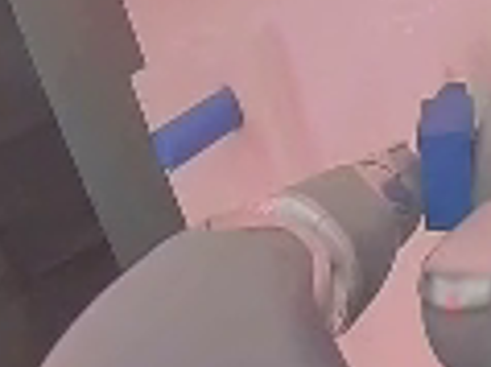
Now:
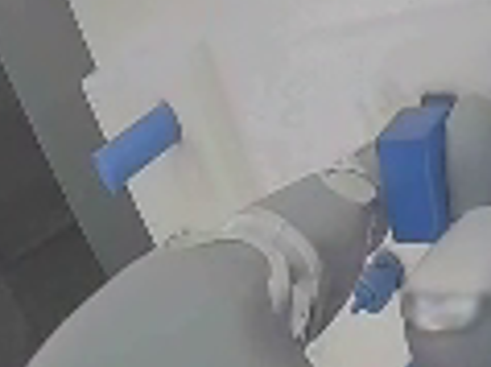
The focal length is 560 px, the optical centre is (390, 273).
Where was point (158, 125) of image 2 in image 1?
[217, 110]
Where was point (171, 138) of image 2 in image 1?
[231, 121]
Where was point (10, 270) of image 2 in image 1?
[33, 285]
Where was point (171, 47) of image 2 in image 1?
[238, 29]
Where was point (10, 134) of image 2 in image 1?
[38, 149]
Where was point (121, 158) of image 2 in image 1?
[175, 142]
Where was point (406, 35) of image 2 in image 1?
out of view
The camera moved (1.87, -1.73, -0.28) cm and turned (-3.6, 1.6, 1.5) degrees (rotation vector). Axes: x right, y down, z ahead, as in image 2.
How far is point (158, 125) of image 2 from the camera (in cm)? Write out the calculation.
In image 1: (217, 110)
Lens distortion: too large to triangulate
Estimated depth ≈ 21.8 cm
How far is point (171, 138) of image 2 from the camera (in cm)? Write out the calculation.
In image 1: (231, 121)
Lens distortion: too large to triangulate
Estimated depth ≈ 22.4 cm
